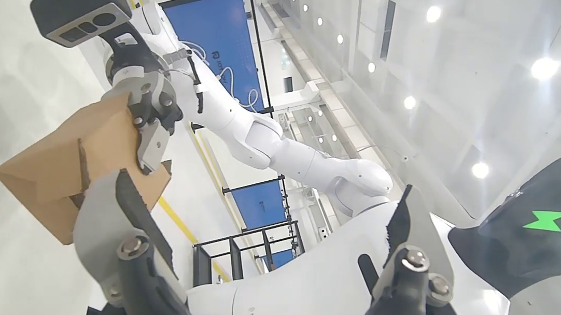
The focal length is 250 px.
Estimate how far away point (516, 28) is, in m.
2.90
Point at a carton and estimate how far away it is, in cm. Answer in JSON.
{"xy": [55, 167], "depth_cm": 16.4}
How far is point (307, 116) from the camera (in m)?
6.81
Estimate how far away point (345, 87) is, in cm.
631.2
